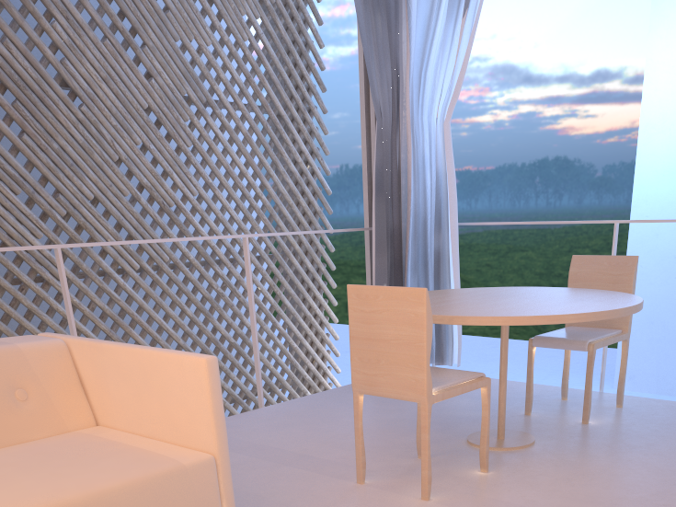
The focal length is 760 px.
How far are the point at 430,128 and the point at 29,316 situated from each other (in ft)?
6.69

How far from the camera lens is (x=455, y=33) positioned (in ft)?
8.36

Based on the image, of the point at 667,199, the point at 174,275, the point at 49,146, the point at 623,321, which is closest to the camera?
the point at 623,321

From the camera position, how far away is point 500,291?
203 cm

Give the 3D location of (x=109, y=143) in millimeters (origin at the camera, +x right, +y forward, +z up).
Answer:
(-1036, 3988, 448)

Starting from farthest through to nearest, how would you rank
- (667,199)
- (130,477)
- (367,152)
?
(667,199), (367,152), (130,477)

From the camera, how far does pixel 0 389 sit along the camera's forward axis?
128cm

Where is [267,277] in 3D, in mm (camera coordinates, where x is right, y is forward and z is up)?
(-420, 4811, -148)

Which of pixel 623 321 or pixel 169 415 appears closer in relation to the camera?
pixel 169 415

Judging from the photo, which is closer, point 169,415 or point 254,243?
point 169,415

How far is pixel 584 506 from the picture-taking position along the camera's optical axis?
1.38 metres

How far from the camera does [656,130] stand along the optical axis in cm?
836

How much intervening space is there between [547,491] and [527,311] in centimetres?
37

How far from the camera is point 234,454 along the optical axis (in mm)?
1847

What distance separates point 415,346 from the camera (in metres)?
1.46

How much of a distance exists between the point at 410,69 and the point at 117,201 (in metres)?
1.84

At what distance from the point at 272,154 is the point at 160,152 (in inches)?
32.4

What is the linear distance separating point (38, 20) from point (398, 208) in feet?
6.39

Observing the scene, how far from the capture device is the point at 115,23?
408cm

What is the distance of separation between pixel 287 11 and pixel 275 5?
99 millimetres

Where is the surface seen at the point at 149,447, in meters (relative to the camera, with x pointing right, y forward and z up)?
(-0.30, 1.19, -0.29)

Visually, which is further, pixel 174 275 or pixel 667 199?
pixel 667 199

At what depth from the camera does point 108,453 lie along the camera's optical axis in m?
1.15
